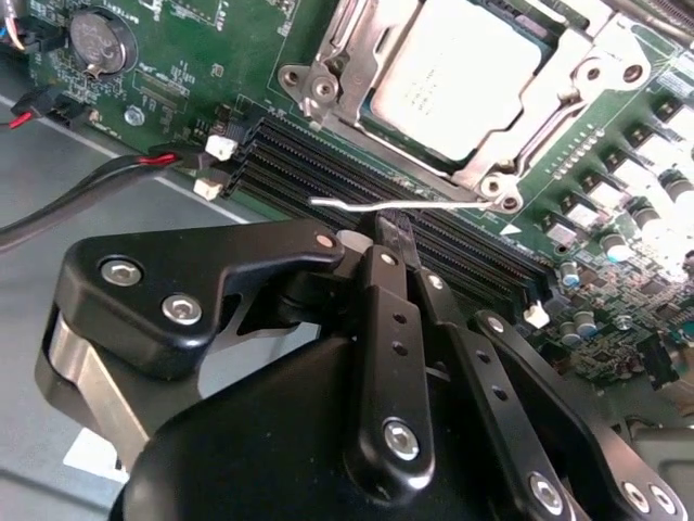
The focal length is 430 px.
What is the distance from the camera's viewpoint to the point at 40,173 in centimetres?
16.2

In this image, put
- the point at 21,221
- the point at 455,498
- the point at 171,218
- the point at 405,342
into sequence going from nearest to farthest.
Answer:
the point at 455,498, the point at 405,342, the point at 21,221, the point at 171,218

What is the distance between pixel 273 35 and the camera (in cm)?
14.3

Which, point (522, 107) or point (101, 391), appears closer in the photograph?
point (101, 391)

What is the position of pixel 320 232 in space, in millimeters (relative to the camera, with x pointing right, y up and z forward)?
(-7, 7, 120)

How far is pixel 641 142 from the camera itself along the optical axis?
13.7 cm

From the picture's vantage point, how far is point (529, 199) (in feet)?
0.537

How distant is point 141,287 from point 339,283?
5.2 cm

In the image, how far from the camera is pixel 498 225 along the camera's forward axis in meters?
0.174

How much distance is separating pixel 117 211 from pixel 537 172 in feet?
0.524

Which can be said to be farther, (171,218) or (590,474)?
(171,218)

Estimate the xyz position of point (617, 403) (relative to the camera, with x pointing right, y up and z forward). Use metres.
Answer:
(0.137, -0.073, 0.214)

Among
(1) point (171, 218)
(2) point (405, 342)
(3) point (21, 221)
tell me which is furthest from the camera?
(1) point (171, 218)

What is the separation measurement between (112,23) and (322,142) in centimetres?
8.2

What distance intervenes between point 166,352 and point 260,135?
0.115 metres

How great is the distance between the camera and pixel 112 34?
0.147 meters

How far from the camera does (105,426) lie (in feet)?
0.224

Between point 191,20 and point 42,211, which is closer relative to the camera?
point 42,211

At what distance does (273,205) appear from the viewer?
7.35 inches

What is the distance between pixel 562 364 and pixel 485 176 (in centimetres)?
12.1

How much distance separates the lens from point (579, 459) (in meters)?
0.087

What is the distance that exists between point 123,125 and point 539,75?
0.159 m

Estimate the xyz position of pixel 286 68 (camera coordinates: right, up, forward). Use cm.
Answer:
(-2.0, 6.6, 14.8)
